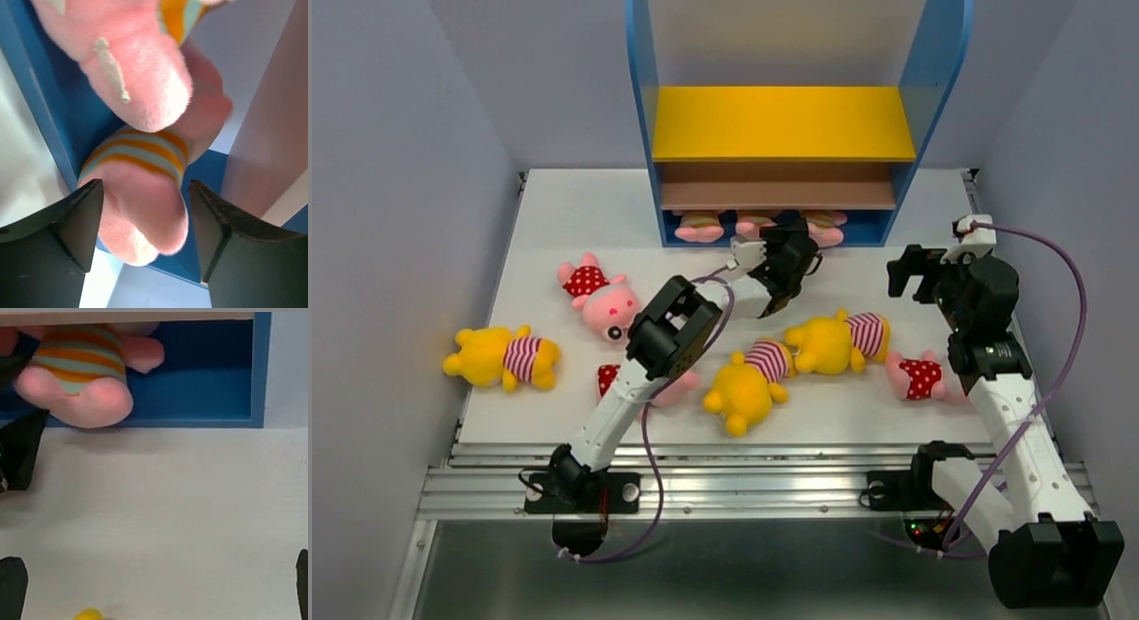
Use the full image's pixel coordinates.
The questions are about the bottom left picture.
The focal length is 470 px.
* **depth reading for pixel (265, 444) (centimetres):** 42.1
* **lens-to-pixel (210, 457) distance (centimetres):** 42.4
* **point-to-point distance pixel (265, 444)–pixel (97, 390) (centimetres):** 15.5
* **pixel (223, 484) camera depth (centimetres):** 40.8
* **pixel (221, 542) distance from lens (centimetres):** 38.1
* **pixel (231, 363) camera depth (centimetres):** 45.5
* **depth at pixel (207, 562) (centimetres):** 37.5
